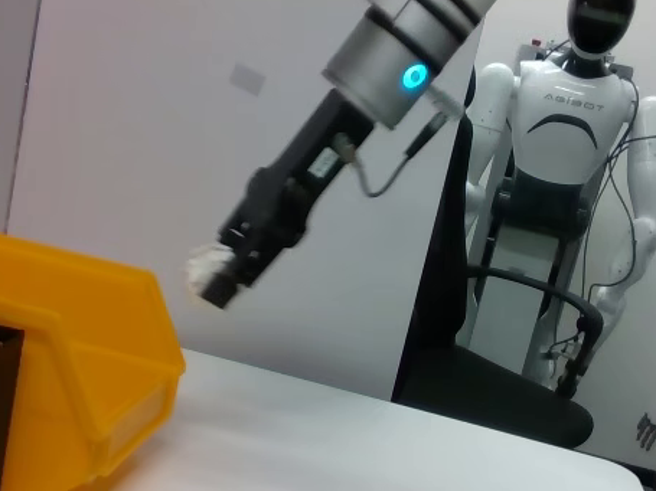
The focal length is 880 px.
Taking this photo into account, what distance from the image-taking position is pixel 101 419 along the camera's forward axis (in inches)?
19.16

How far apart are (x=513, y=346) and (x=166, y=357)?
2005 millimetres

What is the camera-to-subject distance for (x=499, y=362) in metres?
2.503

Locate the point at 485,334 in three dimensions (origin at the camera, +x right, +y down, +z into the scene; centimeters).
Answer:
(45.1, 25.7, 249.6)

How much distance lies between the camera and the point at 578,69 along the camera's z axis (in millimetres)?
2233

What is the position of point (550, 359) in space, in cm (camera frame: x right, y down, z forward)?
(62.4, 32.0, 243.8)

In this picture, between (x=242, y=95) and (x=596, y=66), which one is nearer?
(x=242, y=95)

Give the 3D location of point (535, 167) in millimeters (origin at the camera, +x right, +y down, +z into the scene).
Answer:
(554, -208, 2341)

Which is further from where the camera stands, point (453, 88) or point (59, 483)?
point (453, 88)

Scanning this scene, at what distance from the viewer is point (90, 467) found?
1.600 ft

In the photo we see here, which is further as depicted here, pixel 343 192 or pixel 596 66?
pixel 596 66

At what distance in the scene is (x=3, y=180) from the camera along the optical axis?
850 mm

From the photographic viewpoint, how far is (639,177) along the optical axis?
2.231 metres

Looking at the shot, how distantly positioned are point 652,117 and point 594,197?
0.262 m

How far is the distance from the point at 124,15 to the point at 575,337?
175.6 centimetres

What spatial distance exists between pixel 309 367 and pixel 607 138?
1.634 metres

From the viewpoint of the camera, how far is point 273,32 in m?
0.806

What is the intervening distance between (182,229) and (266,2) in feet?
0.738

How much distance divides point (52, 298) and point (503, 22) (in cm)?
218.0

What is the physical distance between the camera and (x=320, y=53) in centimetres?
80.6

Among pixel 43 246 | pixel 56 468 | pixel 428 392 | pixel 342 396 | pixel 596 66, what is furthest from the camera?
pixel 596 66

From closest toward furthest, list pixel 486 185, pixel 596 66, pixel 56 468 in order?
pixel 56 468 → pixel 596 66 → pixel 486 185

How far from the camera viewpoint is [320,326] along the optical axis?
0.857 metres
